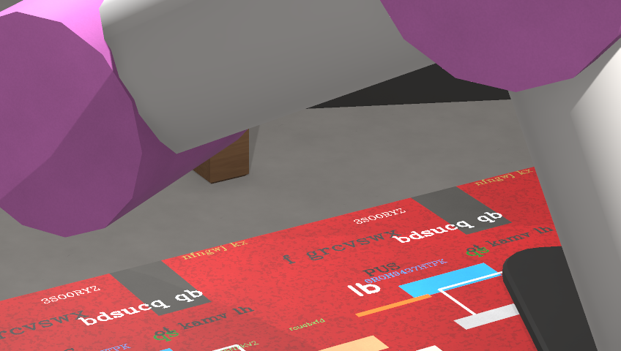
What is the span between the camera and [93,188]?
3.490 feet

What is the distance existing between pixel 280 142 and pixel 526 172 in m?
1.655

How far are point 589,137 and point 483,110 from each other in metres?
2.391

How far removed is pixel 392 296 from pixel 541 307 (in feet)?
0.276

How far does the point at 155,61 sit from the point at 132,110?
0.107 feet

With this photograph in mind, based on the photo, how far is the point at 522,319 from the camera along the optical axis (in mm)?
1315

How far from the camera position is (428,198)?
1457 mm

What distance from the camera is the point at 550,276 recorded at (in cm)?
134.4

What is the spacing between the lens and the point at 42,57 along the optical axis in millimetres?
1052

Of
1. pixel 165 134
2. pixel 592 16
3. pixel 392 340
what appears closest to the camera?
pixel 592 16

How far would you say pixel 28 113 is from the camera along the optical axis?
106.7cm

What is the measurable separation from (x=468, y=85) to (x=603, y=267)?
1.195 feet

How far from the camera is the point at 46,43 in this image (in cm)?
104.8

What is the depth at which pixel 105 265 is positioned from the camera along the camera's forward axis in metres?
2.815

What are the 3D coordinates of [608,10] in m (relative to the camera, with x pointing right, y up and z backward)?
(0.099, 0.055, -0.818)

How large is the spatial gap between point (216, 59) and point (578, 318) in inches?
15.02

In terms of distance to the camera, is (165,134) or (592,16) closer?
(592,16)

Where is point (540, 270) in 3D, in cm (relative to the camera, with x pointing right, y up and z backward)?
(12.7, -5.2, -135.1)

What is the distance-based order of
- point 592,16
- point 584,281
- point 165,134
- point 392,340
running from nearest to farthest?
point 592,16
point 584,281
point 165,134
point 392,340

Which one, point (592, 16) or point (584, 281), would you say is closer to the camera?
point (592, 16)

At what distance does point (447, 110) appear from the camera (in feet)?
10.643

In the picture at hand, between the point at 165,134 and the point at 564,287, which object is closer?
the point at 165,134

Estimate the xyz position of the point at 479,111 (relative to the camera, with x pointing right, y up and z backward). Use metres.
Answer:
(0.223, 0.085, -3.241)
